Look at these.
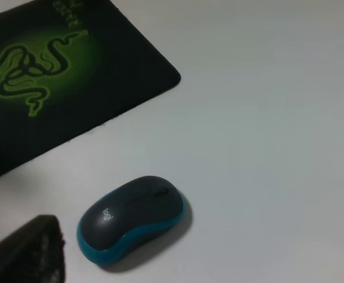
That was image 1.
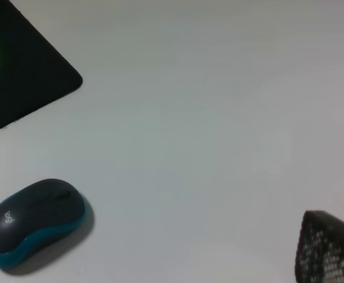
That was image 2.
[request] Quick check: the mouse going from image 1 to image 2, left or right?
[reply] Left.
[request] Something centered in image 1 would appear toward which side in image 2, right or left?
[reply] Left.
